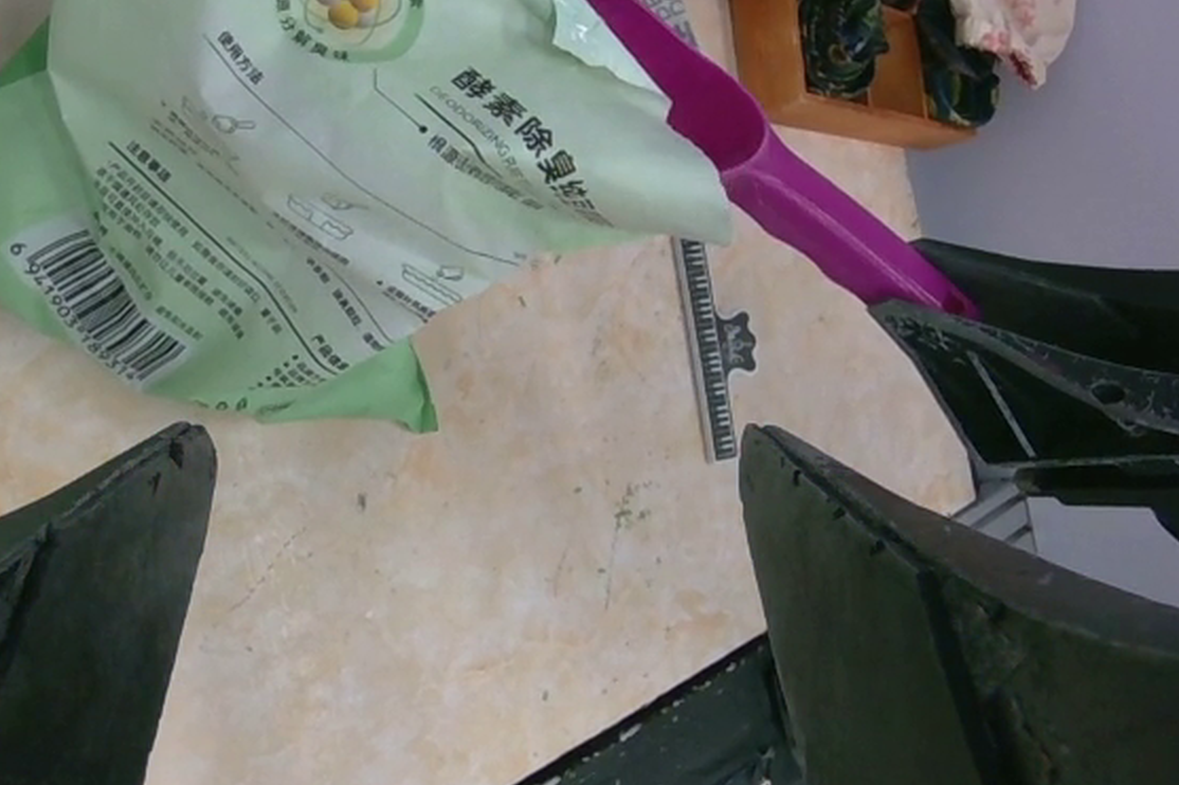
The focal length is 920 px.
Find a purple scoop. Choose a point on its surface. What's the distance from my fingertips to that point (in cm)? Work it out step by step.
Where the fingertips would meet: pixel (474, 449), depth ≈ 14.9 cm
Purple scoop: pixel (780, 191), depth ≈ 32.2 cm
Forward = object depth - fingertip depth = 32.2 - 14.9 = 17.3 cm
Right of the fingertips ≈ 10.8 cm
Down from the fingertips ≈ -6.8 cm
Straight-line distance = √(forward² + right² + down²) = √(17.3² + 10.8² + (-6.8)²) = 21.5 cm
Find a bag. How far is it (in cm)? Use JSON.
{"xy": [337, 108], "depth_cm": 27.9}
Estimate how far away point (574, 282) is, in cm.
54.2
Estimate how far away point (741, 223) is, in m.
0.65
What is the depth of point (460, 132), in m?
0.29
